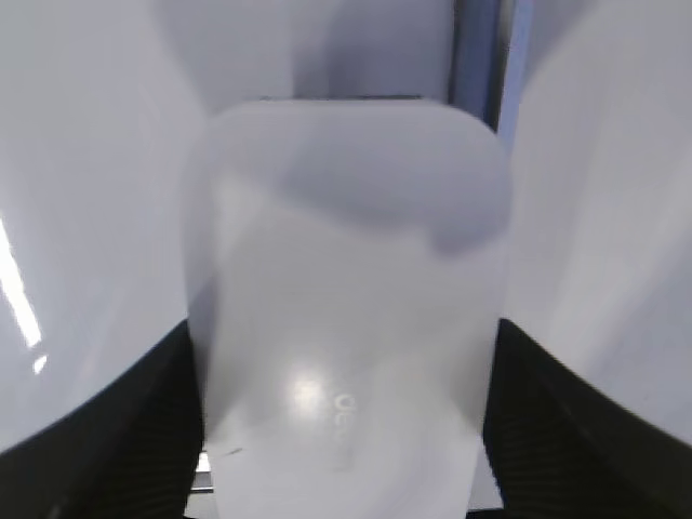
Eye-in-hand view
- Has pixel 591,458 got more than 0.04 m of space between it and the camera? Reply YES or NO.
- YES
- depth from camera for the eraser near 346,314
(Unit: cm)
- 10.8 cm
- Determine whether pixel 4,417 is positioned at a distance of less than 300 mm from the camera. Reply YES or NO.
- YES
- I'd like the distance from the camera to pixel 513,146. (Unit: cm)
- 15.5 cm
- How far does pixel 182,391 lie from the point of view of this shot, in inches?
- 3.8 in
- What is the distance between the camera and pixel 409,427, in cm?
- 11.8 cm
